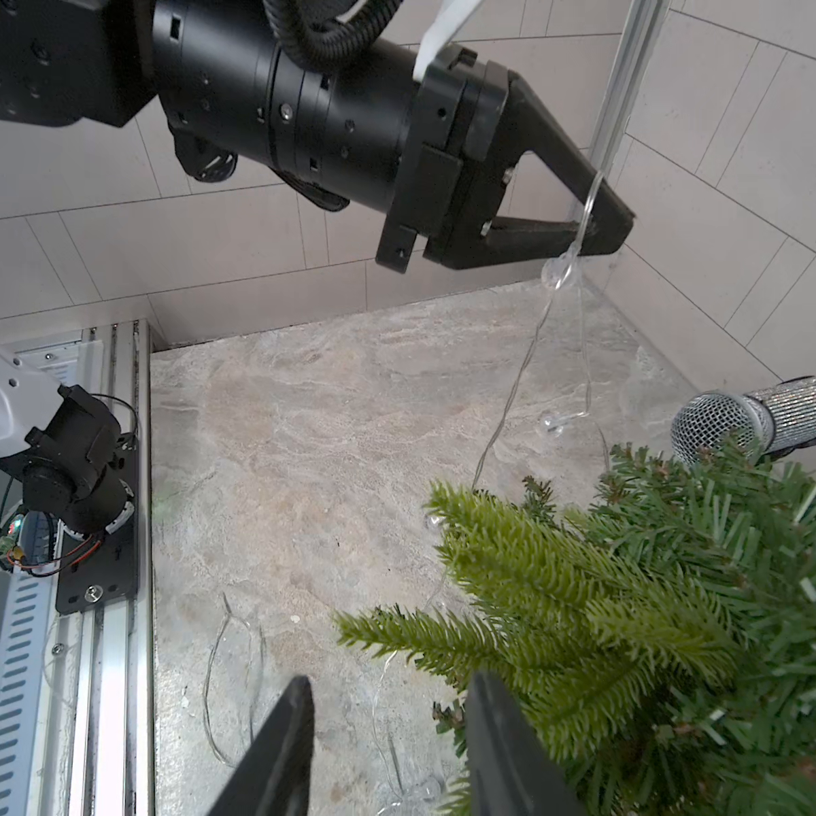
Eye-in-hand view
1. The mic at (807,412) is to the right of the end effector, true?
yep
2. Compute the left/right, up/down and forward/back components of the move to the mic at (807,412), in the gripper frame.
right by 261 mm; down by 29 mm; forward by 202 mm
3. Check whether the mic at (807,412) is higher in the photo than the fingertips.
yep
